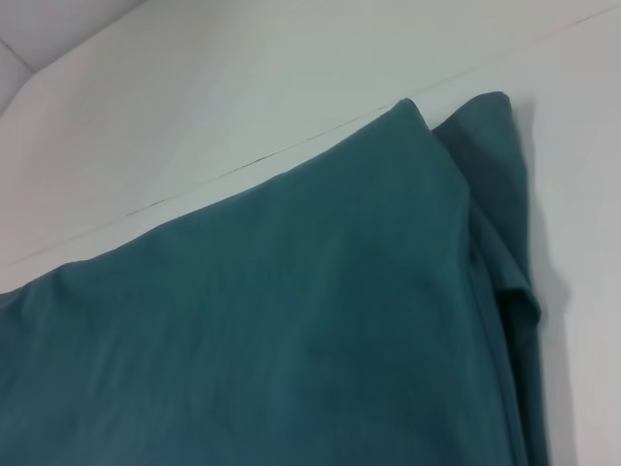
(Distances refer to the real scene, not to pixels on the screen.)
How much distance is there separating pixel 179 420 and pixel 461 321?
6.79 inches

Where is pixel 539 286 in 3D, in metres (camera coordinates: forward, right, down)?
(0.262, 0.099, 0.023)

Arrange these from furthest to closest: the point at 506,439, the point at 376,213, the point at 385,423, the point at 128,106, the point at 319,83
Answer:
1. the point at 128,106
2. the point at 319,83
3. the point at 376,213
4. the point at 385,423
5. the point at 506,439

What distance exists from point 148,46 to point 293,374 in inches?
27.39

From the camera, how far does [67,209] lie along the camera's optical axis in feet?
2.101

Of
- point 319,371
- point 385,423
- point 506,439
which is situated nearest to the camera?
point 506,439

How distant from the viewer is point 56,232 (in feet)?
2.025

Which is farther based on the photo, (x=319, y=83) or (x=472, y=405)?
(x=319, y=83)

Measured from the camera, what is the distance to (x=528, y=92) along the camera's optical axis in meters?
0.346

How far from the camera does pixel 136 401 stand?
36.6 centimetres

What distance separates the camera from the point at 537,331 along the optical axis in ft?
0.817

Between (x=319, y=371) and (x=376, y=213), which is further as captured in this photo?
(x=376, y=213)

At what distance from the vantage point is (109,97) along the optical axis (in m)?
0.810

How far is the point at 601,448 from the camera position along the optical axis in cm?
21.1

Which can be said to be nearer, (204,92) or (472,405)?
(472,405)

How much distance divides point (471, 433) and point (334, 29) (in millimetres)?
420

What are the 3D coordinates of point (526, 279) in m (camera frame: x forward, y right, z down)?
(0.264, 0.094, 0.019)

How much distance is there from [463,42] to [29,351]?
0.412 m

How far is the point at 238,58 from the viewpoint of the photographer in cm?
63.8

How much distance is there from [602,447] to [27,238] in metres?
0.613

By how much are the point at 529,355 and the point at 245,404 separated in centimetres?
14.8

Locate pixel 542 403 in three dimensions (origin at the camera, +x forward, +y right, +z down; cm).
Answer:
(23.1, 8.8, 6.5)

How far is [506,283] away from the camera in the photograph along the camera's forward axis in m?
0.256
